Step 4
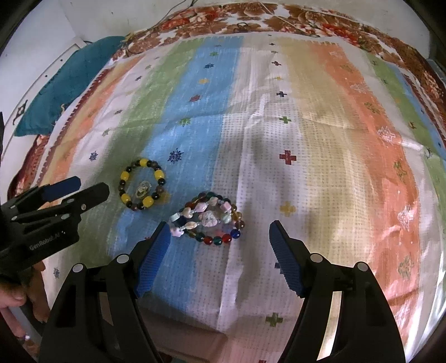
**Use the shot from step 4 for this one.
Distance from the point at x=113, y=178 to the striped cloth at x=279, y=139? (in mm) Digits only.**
240

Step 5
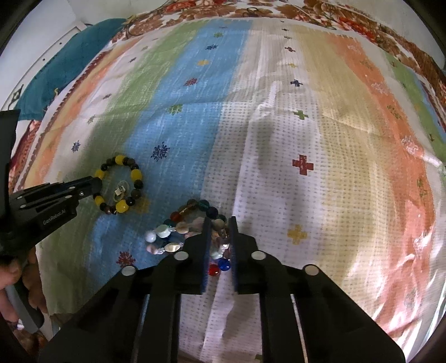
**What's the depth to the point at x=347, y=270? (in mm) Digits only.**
97

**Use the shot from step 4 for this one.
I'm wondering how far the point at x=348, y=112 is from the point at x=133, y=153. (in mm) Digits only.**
340

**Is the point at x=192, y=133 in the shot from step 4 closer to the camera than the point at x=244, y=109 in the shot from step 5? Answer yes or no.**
No.

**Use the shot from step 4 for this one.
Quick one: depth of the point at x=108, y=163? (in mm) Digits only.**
240

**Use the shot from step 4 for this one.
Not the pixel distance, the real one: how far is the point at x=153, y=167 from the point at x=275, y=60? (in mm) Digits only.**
314

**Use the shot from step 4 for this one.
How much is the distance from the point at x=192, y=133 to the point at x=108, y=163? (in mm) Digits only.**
154

